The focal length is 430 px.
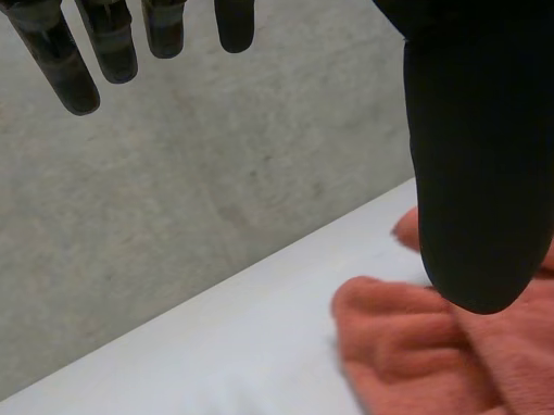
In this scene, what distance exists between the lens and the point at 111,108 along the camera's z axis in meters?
0.69

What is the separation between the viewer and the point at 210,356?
0.50 metres

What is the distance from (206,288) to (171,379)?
282 millimetres

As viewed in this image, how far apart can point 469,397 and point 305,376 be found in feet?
0.51

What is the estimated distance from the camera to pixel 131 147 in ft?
2.30

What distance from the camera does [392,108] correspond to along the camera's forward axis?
0.91 metres

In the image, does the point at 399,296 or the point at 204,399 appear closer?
the point at 399,296

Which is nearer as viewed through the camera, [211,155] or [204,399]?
[204,399]

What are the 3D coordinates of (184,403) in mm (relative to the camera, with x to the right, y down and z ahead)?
(-94, 199, 422)

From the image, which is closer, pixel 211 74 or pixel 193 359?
pixel 193 359

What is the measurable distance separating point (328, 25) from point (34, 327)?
755 millimetres

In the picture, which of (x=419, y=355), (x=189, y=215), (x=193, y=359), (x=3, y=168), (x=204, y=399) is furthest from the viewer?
(x=189, y=215)

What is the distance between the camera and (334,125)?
85.4 cm

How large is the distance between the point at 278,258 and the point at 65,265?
359 millimetres

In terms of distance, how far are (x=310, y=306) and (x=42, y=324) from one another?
0.44 m

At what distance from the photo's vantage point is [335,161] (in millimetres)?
857

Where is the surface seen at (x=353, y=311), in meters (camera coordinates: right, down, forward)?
(0.063, 0.087, 0.358)

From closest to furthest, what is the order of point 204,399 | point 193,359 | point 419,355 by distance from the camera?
point 419,355 < point 204,399 < point 193,359

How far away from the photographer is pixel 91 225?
0.68m

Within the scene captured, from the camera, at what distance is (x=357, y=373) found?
0.34 meters

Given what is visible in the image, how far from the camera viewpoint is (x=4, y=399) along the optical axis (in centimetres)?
63.1

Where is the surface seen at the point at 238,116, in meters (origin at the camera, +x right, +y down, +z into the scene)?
(-0.071, -0.165, 0.775)

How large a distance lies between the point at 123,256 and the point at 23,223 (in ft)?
0.53
